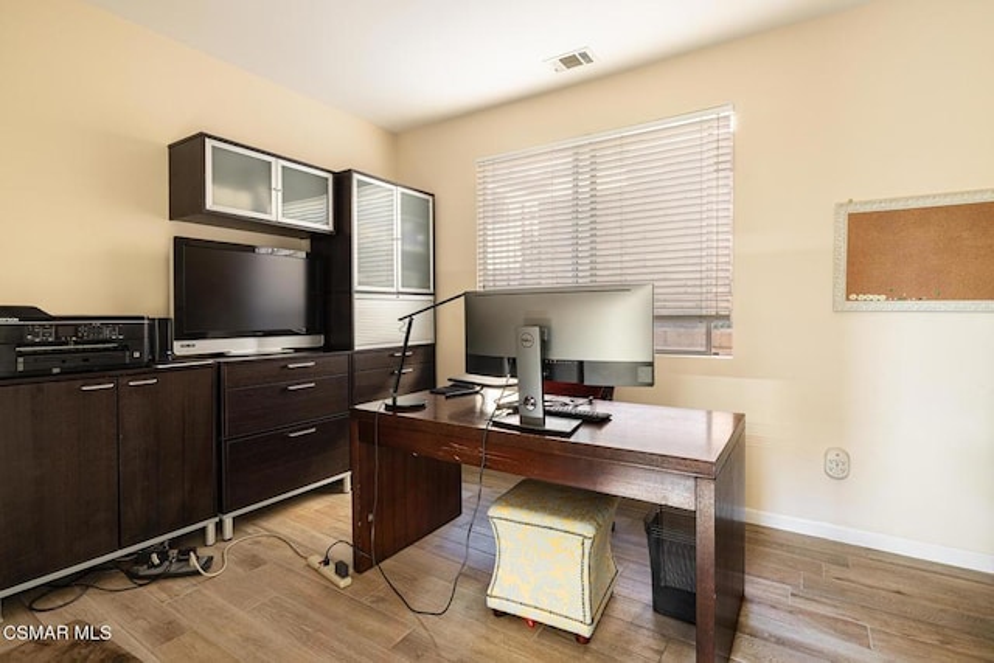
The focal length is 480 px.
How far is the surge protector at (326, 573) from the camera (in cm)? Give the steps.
Endpoints: (311, 555), (351, 584)
Physical size ≈ 21.6 cm
Size in pixels = √((351 − 311)² + (584 − 555)²) = 49 px
Depth = focal length × physical size ÷ size in pixels = 480 × 21.6 ÷ 49 = 211.6 cm
